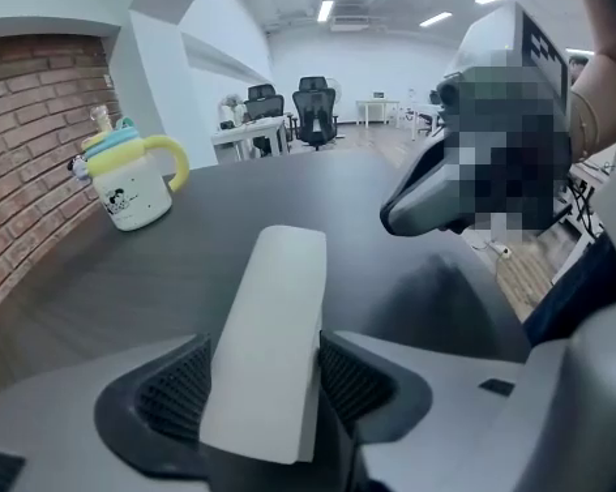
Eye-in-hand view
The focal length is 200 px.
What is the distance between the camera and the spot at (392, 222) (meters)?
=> 0.130 meters
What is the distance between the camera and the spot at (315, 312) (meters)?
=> 0.108 meters
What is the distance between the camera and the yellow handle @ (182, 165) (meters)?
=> 0.288 meters
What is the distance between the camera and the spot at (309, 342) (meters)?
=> 0.098 meters
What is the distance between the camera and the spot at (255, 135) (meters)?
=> 1.311 meters
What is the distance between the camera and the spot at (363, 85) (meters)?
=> 4.428 meters
